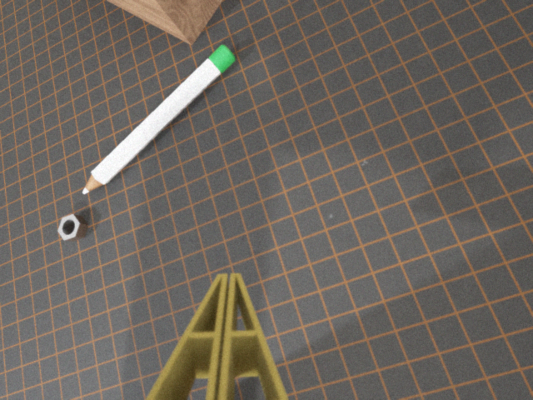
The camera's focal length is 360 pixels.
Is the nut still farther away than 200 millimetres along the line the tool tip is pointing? No.
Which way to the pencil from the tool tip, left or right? Left.
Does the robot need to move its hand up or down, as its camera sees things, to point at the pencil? Up.
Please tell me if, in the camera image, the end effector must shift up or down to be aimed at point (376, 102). Up.
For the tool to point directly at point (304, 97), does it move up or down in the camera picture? Up.
